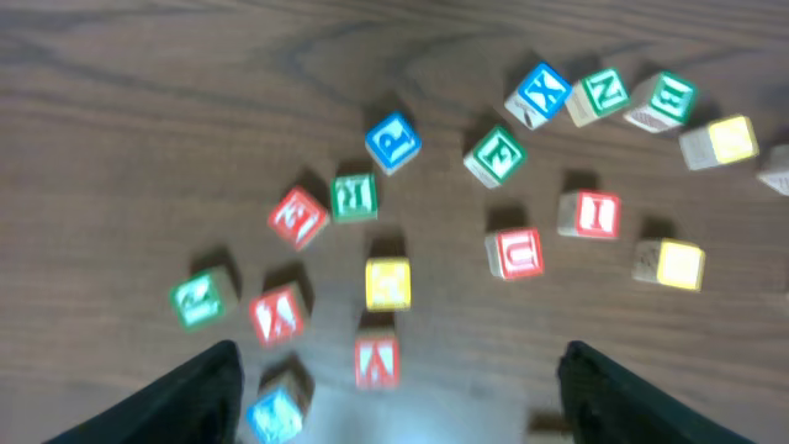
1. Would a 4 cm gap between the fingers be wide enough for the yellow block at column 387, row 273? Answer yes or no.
Yes
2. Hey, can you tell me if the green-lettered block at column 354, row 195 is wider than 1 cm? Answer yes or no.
Yes
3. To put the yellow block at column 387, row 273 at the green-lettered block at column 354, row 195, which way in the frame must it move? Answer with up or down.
Up
